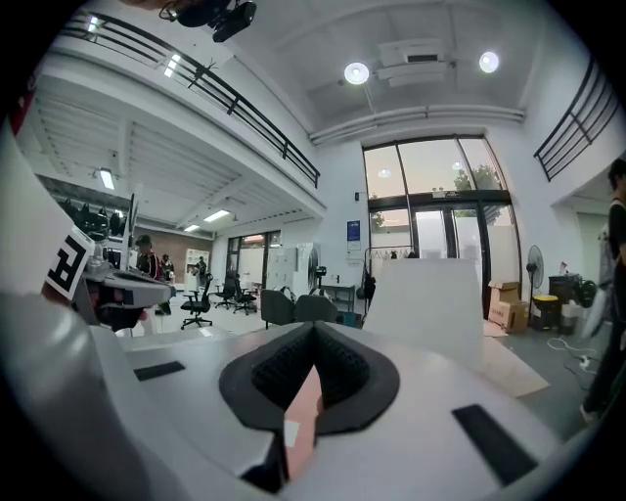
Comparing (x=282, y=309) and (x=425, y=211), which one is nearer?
(x=282, y=309)

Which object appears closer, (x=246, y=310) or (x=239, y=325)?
(x=239, y=325)

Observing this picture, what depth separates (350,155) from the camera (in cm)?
355.1

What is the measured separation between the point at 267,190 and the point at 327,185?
5.348ft

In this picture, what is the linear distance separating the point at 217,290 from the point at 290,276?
8.746ft

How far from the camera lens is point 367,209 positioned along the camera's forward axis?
318.4 centimetres

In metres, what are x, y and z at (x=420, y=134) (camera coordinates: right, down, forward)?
(2.737, -3.004, 2.827)

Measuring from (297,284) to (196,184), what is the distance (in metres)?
3.011

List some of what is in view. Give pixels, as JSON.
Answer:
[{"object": "pink box", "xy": [300, 412]}]

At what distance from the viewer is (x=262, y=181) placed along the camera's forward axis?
6.966 feet

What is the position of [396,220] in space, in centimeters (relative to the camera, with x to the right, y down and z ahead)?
(180.9, -62.5, 306.0)

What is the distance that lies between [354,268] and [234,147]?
2976 millimetres

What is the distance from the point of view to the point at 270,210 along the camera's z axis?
3925mm

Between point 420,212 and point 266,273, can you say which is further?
point 266,273

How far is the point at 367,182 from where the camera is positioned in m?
3.409

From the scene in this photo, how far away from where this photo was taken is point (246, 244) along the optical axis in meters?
5.286

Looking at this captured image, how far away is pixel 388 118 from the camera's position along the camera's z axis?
2752mm

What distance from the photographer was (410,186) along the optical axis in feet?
9.747
